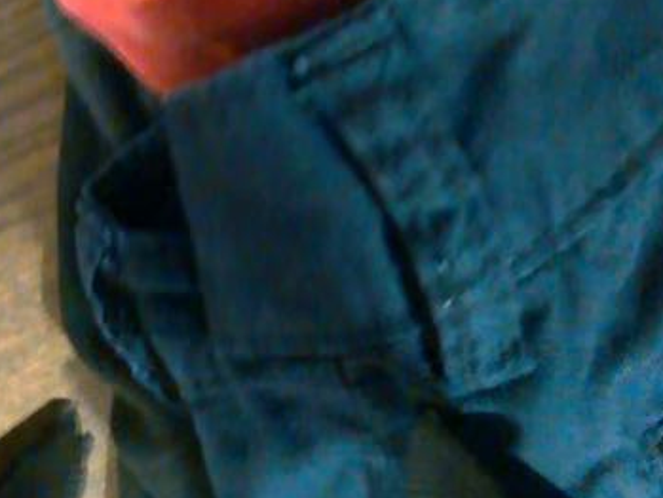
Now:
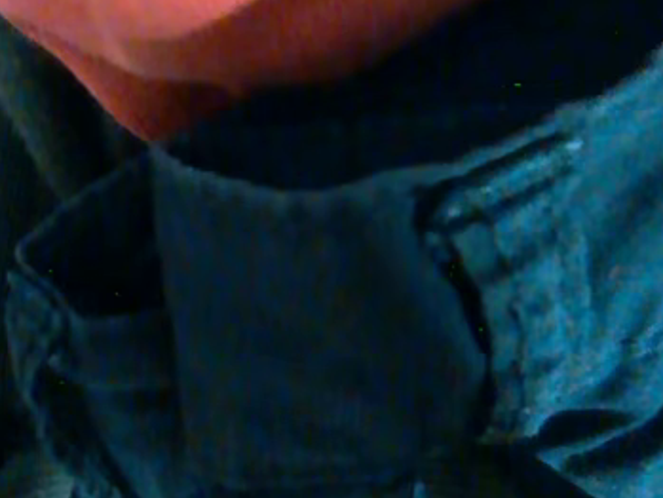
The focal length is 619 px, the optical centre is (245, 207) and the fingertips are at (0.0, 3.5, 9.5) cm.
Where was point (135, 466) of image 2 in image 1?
[170, 352]
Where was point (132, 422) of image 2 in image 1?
[166, 315]
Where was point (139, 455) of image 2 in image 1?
[173, 342]
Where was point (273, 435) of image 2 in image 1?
[261, 305]
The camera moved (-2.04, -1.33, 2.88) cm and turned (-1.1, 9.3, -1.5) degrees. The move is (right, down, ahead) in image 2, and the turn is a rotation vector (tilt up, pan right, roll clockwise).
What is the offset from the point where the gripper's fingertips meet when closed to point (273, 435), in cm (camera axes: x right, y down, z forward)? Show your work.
Match in image 1: (261, 305)
Lens distortion: small
With the camera's turn undone = (261, 305) rotated by (1.1, -9.3, 1.5) degrees = (158, 293)
Disparity in y = 293 − 435 = -142 px
Pixels from centre = 293 − 207 = 86 px
Depth = (focal length × move down − pixels from centre × move ahead) / disparity = (619 × (-1.33) − 86 × 2.88) / (-142) = (-823.27 − 247.68) / (-142) = -1070.95 / (-142) = 7.5 cm
Right of the camera = (x − centre x) × depth / focal length = (273 − 245) × 7.5 / 619 = 0.3 cm
Down from the camera = (y − centre y) × depth / focal length = (435 − 207) × 7.5 / 619 = 2.8 cm
Offset = (right, down, depth) − fingertips = (0.3, 2.8, 7.5) − (0.0, 3.5, 9.5) = (0.3, -0.7, -2.0) cm
Is that point where the fingertips would close? maybe
